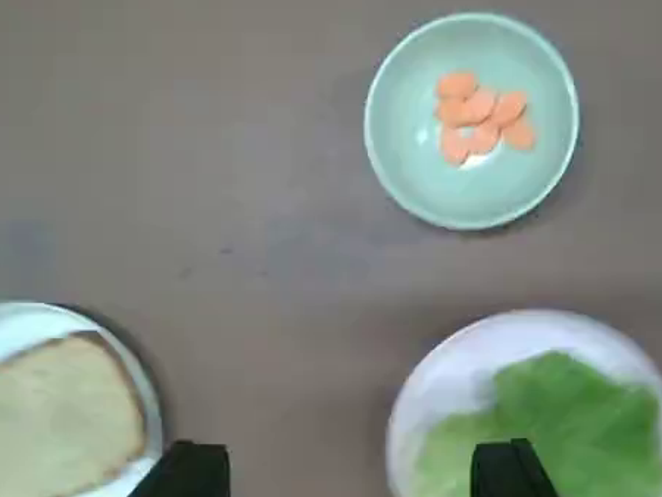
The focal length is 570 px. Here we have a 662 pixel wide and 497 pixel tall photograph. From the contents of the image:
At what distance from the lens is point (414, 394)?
364mm

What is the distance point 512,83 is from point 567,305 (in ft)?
0.483

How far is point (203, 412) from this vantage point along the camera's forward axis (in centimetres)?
41.2

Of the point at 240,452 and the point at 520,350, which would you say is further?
the point at 240,452

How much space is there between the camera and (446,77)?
361 mm

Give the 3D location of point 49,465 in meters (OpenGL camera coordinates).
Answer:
(-0.197, -0.153, -0.413)

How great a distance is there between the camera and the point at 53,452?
412 millimetres

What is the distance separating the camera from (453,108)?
0.364 metres

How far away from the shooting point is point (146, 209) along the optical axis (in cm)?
41.7

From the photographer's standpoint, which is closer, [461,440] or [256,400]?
[461,440]

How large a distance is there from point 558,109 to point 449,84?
0.229 ft

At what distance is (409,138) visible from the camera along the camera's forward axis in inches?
14.48

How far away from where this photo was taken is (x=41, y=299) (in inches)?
17.12

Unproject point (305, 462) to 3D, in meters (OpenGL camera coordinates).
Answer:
(-0.018, -0.151, -0.397)

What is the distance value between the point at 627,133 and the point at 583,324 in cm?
12.6

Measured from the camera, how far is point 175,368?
0.415m

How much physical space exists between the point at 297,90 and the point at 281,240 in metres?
0.102

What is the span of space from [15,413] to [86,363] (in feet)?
0.216

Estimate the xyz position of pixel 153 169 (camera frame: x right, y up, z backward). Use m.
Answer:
(-0.123, 0.055, -0.415)

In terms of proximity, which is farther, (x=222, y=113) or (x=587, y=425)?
(x=222, y=113)

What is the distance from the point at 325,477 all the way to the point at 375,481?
0.116 ft
